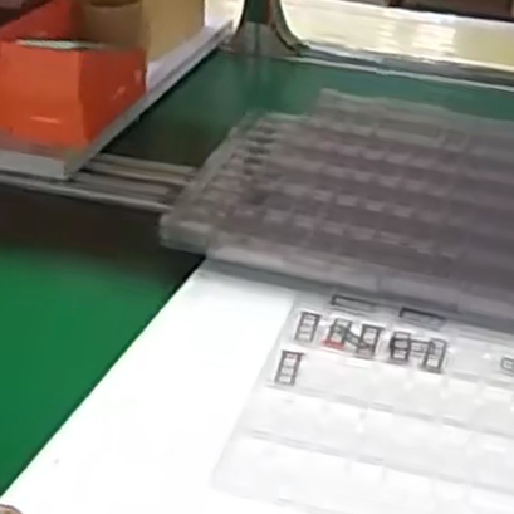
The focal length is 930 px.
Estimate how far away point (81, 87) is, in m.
1.081
